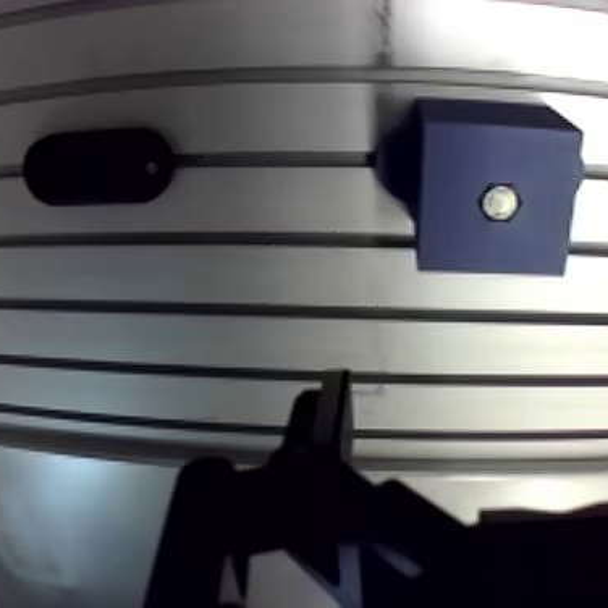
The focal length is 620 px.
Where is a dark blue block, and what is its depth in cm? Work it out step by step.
Position in the image: (494, 144)
Edges: (419, 185), (576, 189)
Size in pixels = √((576 − 419)² + (189 − 185)²) = 157 px
True size ≈ 7.5 cm
Depth = focal length × true size / size in pixels = 620 × 7.5 / 157 = 29.6 cm
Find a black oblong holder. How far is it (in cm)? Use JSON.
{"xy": [91, 167], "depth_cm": 33.2}
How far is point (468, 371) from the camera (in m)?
0.42
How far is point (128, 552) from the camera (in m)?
0.50
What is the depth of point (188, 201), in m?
0.36
